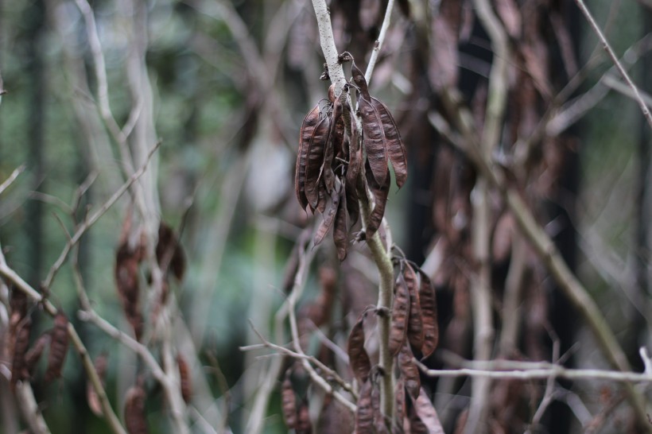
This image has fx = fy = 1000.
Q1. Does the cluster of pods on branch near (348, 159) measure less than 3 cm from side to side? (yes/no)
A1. no

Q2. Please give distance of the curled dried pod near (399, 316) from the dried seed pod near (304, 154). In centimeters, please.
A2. 15.0 cm or so.

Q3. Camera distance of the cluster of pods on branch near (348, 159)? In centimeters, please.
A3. Close to 73.6 cm.

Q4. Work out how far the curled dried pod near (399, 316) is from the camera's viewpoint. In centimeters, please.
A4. Depth: 77.9 cm.

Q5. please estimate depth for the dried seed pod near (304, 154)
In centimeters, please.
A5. Depth: 73.6 cm.

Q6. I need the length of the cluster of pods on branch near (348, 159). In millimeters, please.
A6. 147 mm, roughly.

